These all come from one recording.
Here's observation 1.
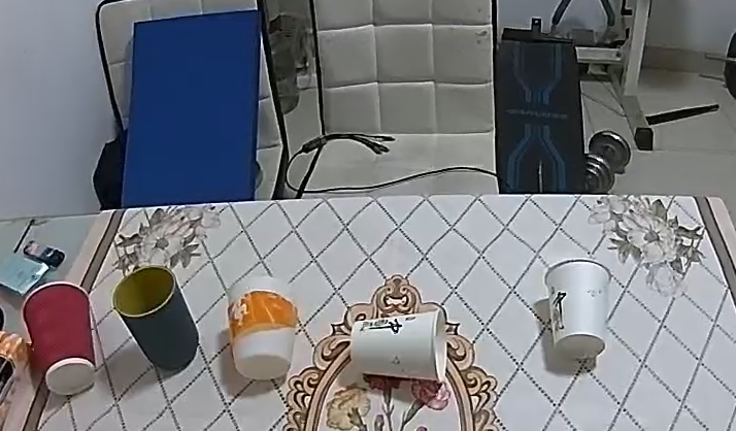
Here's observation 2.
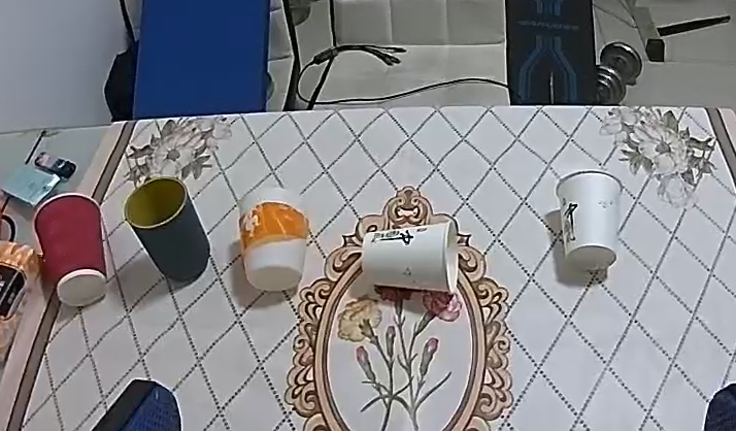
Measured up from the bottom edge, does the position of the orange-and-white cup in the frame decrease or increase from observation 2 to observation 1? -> decrease
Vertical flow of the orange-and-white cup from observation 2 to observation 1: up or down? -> down
